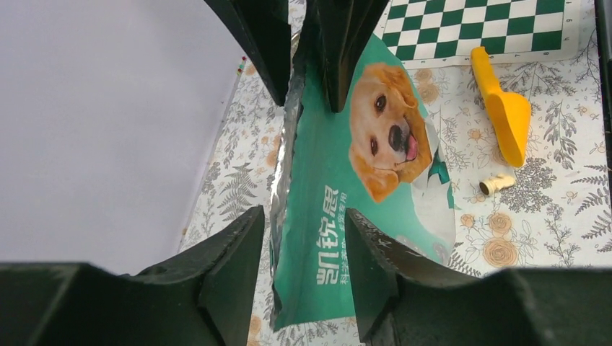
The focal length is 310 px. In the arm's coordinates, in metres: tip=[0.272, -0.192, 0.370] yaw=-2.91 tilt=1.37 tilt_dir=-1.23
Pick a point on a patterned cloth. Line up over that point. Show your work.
Patterned cloth: at (538, 225)
Spot straight below the gripper: (422, 293)
Offset right in the picture ≈ 0.159 m
Offset up in the picture ≈ 0.076 m
Picture right, in the arm's axes = (cos(yaw), sin(yaw)) = (cos(-2.91), sin(-2.91)) = (-0.973, -0.230)
Picture up, in the arm's axes = (-sin(yaw), cos(yaw)) = (0.230, -0.973)
Move = offset right × picture right + offset up × picture up = 0.159 × (-0.973, -0.230) + 0.076 × (0.230, -0.973) = (-0.137, -0.111) m
Target = tip + move = (0.272, -0.192) + (-0.137, -0.111) = (0.135, -0.303) m
Distance to move = √((-0.137)² + (-0.111)²) = 0.176 m
Lined up to begin with (within 0.02 m)? 0.176 ≥ 0.02, so no
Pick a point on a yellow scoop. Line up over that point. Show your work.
Yellow scoop: at (506, 104)
Spot straight below the gripper: (422, 293)
Offset right in the picture ≈ 0.157 m
Offset up in the picture ≈ 0.229 m
Picture right, in the arm's axes = (cos(yaw), sin(yaw)) = (cos(-2.91), sin(-2.91)) = (-0.973, -0.230)
Picture up, in the arm's axes = (-sin(yaw), cos(yaw)) = (0.230, -0.973)
Move = offset right × picture right + offset up × picture up = 0.157 × (-0.973, -0.230) + 0.229 × (0.230, -0.973) = (-0.100, -0.259) m
Target = tip + move = (0.272, -0.192) + (-0.100, -0.259) = (0.172, -0.451) m
Distance to move = √((-0.100)² + (-0.259)²) = 0.278 m
Lined up to begin with (within 0.02 m)? 0.278 ≥ 0.02, so no
